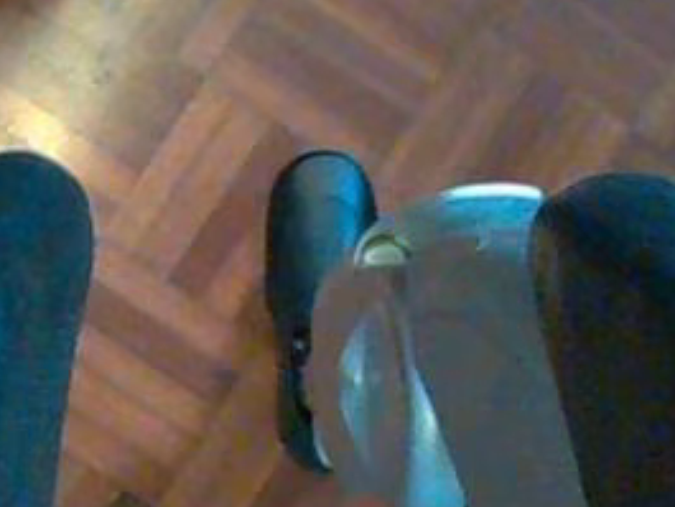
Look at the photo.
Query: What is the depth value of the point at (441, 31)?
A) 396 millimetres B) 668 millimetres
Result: B
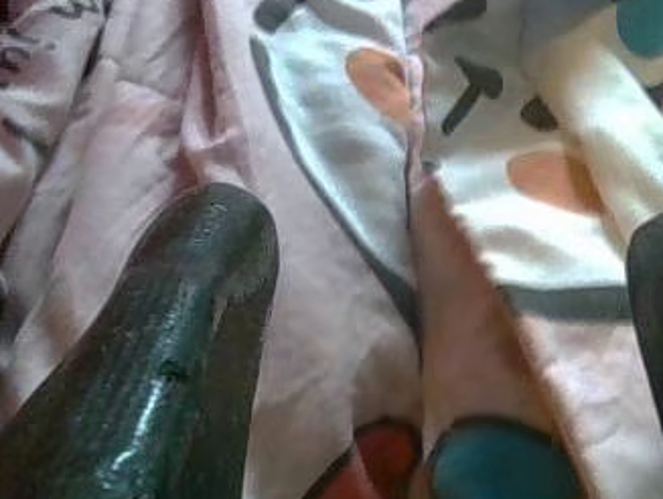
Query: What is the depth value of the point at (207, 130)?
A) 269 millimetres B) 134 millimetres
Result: A
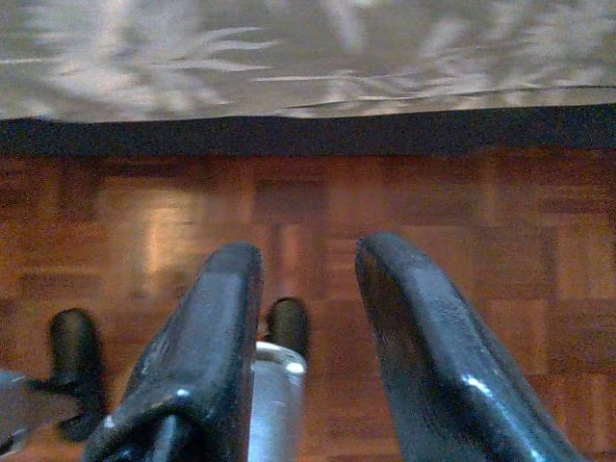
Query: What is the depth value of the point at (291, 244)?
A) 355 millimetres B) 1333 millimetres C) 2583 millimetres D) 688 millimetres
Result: D
